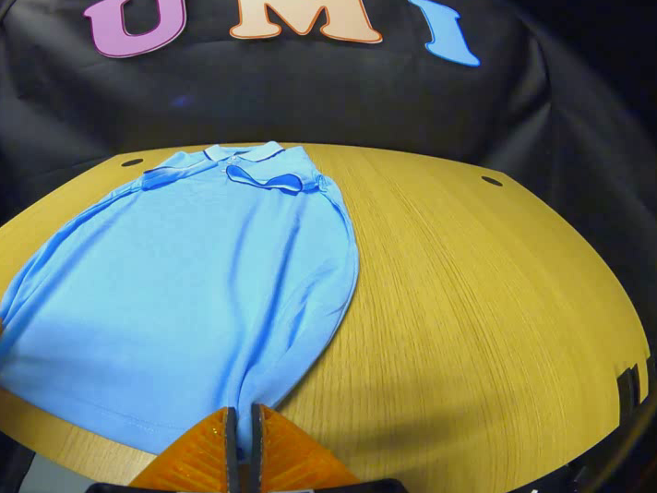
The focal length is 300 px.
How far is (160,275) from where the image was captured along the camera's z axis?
0.715 ft

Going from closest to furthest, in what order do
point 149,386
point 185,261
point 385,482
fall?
point 385,482
point 149,386
point 185,261

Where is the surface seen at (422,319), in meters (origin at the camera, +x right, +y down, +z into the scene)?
(0.073, 0.058, 0.209)

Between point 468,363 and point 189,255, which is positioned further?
point 189,255

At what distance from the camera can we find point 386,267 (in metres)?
0.26

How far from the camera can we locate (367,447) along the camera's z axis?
121 mm

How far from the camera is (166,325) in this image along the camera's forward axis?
17.3 centimetres

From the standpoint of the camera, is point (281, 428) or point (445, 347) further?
point (445, 347)

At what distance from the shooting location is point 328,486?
0.07 metres

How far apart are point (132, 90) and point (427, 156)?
2.584 ft

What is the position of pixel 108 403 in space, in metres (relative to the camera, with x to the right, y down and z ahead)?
(-0.122, 0.102, 0.111)

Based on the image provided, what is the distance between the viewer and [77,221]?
10.86 inches

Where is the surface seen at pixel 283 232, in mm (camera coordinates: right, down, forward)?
(-45, -17, 297)

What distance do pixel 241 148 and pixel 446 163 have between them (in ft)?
1.60

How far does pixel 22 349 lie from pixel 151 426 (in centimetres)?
13.8

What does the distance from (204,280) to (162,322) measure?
0.06 meters

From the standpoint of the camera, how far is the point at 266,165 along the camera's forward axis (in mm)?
498

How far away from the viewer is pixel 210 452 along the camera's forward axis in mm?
78

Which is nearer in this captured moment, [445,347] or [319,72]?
[445,347]

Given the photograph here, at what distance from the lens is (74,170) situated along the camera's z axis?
1.883 feet

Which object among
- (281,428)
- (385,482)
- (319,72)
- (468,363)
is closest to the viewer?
(385,482)

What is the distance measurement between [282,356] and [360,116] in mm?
705

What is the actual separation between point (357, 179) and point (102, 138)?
684 millimetres
